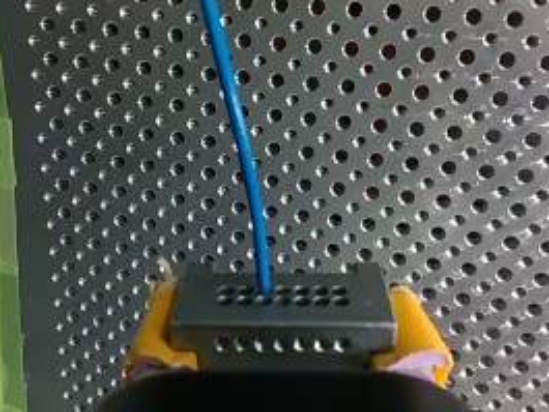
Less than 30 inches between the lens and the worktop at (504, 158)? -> yes
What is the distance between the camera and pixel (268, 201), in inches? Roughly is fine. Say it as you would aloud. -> fifteen inches
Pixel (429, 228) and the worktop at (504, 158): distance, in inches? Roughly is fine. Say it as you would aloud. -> two inches
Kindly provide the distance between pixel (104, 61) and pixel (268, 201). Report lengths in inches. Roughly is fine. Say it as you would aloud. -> five inches
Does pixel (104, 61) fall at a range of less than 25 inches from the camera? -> yes
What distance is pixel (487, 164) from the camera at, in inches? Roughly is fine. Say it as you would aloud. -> fourteen inches
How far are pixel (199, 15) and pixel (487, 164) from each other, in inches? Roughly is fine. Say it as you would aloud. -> seven inches
